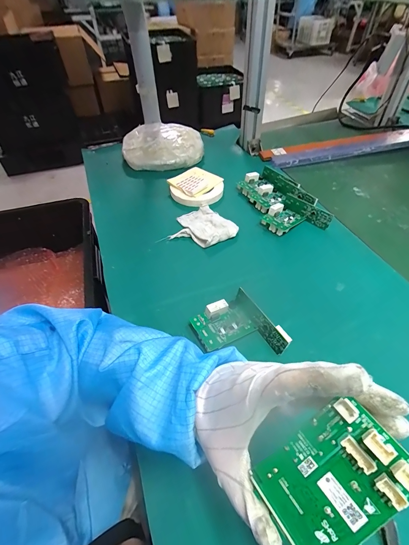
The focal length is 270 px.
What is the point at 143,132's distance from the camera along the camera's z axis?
68.6 cm

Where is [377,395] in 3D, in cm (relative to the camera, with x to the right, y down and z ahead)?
(10.0, 7.1, 15.8)

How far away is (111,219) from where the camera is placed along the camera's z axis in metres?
0.55

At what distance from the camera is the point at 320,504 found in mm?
156

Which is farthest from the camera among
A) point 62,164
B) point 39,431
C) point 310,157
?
point 62,164

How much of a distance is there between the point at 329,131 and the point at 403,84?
211mm

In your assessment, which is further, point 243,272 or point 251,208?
point 251,208

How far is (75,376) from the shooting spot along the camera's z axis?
289 millimetres

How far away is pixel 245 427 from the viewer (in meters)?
0.19

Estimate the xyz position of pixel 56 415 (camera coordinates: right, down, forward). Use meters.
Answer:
(-0.143, 0.138, 0.265)

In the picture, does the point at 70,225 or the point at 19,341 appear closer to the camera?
the point at 19,341

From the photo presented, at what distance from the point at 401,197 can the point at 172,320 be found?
1.820 ft

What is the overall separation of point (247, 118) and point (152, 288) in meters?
0.49

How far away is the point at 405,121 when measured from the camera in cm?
84.2

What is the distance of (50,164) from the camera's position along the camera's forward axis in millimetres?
2078

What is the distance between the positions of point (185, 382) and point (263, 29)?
65.0 centimetres

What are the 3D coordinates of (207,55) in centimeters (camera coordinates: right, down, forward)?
(2.4, -164.9, 207.6)

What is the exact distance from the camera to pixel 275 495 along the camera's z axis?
16.7 centimetres

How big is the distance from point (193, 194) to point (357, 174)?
40.2 cm

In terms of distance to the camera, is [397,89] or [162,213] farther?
[397,89]

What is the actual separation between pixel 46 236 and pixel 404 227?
909 millimetres

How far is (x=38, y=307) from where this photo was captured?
0.32m

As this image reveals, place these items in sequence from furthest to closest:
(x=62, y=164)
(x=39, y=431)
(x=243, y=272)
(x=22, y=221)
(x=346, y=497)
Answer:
1. (x=62, y=164)
2. (x=22, y=221)
3. (x=243, y=272)
4. (x=39, y=431)
5. (x=346, y=497)
